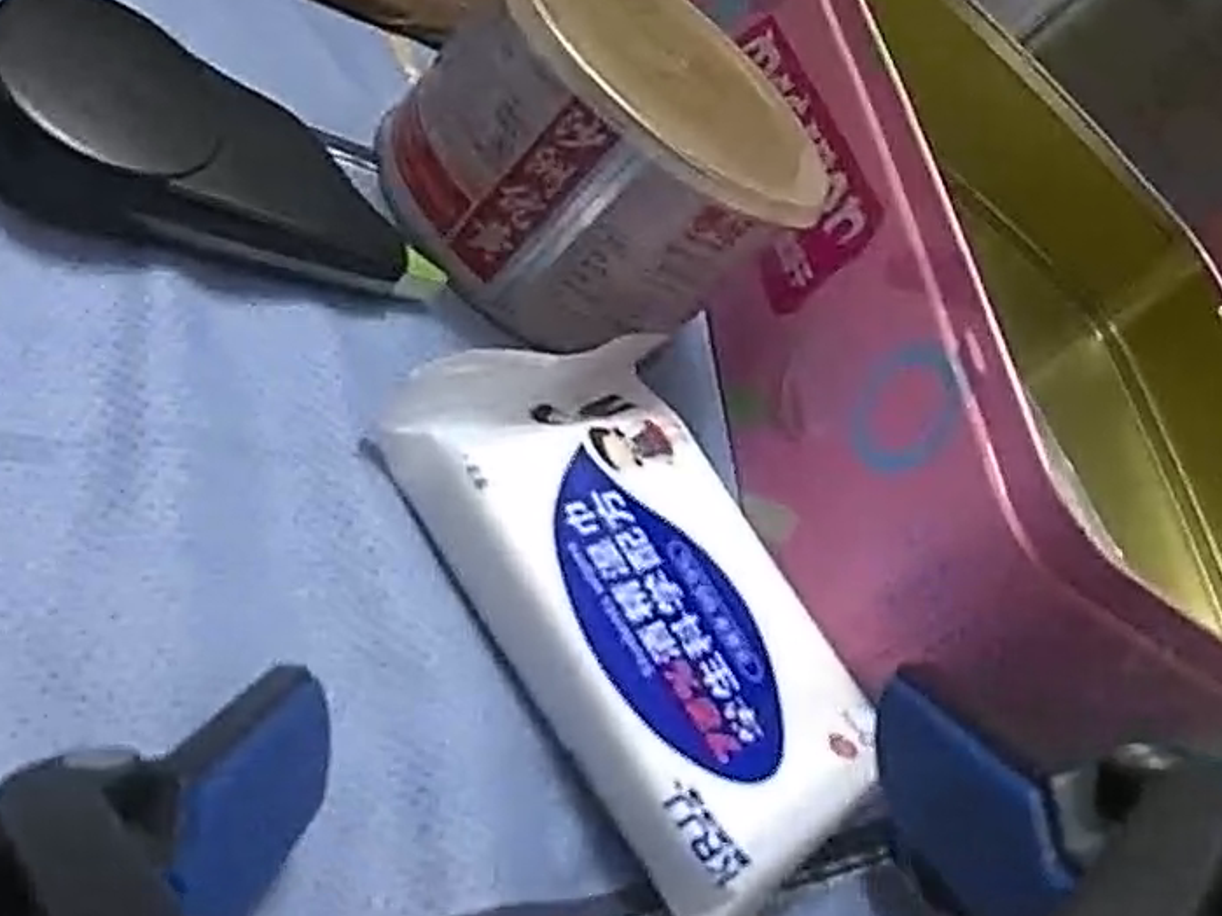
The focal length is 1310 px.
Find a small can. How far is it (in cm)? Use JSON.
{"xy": [593, 152], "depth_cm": 23.1}
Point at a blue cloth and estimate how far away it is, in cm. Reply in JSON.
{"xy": [60, 516], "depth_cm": 15.7}
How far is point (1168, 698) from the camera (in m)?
0.248
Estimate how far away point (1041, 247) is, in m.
0.542
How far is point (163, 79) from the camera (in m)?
0.200
